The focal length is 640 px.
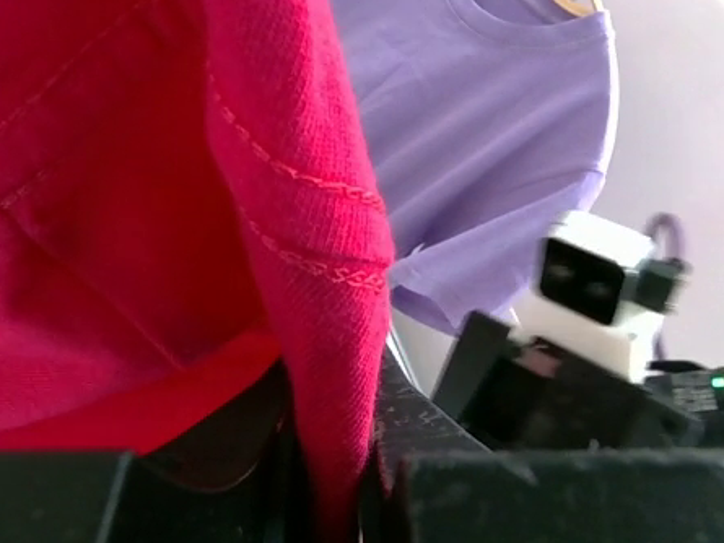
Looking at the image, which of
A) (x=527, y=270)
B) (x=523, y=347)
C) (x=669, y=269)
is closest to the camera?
(x=669, y=269)

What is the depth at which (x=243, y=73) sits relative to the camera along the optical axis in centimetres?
7.3

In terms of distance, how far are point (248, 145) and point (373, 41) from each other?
0.623 m

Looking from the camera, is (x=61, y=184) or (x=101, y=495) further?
(x=61, y=184)

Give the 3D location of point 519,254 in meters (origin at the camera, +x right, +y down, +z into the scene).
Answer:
(0.139, -0.015, 0.559)

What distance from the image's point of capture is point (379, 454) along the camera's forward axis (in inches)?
3.10

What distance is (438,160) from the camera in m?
0.615

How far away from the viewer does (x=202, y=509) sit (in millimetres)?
44

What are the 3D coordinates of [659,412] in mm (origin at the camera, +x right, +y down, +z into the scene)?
(122, 57, 258)

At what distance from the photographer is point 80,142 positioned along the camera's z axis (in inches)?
6.34

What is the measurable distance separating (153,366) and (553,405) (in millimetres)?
182

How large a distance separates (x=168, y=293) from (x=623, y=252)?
0.640 ft

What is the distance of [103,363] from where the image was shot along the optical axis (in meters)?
0.168

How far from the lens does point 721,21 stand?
0.675m

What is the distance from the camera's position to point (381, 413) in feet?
0.306

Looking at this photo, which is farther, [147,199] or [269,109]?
[147,199]

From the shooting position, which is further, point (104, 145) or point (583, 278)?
point (583, 278)

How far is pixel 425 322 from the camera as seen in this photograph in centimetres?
64.1

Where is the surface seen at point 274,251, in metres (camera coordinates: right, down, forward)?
(-0.011, -0.002, 0.078)

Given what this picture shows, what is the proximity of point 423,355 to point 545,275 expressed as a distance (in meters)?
0.595

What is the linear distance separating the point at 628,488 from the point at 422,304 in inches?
23.33

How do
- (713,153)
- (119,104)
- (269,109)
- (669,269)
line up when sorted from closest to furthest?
(269,109) → (119,104) → (669,269) → (713,153)

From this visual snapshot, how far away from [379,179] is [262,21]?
57.8 cm
